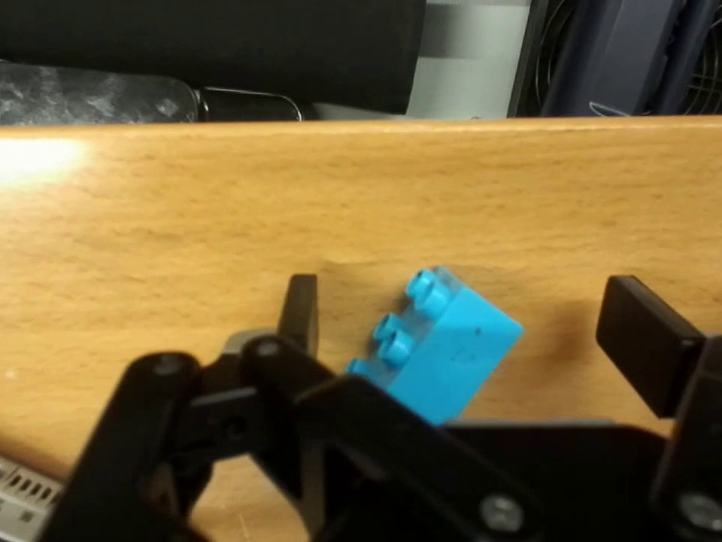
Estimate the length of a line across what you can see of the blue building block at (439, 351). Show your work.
Actual size ≈ 3.5 cm
Edge pixels: (388, 314), (482, 383)
Apparent size = √((482 - 388)² + (383 - 314)²) = 117 px
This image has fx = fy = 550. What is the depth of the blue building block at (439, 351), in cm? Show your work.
Distance = focal length × actual size / apparent size = 550 × 3.5 / 117 = 16.5 cm
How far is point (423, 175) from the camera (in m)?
0.168
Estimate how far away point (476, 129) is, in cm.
16.6
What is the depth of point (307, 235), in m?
0.170
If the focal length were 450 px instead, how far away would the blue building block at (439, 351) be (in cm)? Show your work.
Distance = focal length × actual size / apparent size = 450 × 3.5 / 117 = 13.5 cm
